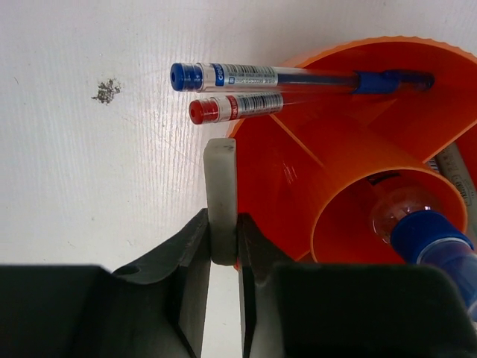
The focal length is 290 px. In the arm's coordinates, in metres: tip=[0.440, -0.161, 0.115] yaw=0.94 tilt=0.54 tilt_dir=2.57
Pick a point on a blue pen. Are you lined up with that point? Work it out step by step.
Blue pen: at (189, 77)
Where the gripper would land: (224, 216)
Error right in the image ≈ -0.008 m
Error up in the image ≈ 0.066 m
Image right, in the arm's axes = (cos(yaw), sin(yaw)) = (cos(0.94), sin(0.94)) = (0.590, 0.808)
Image up, in the arm's axes = (-sin(yaw), cos(yaw)) = (-0.808, 0.590)
Move = error right × image right + error up × image up = -0.008 × (0.590, 0.808) + 0.066 × (-0.808, 0.590) = (-0.058, 0.032) m
Goal = tip + move = (0.440, -0.161) + (-0.058, 0.032) = (0.382, -0.129) m
Distance to move = √((-0.058)² + 0.032²) = 0.066 m
Lined up (within 0.02 m)? 0.066 ≥ 0.02, so no
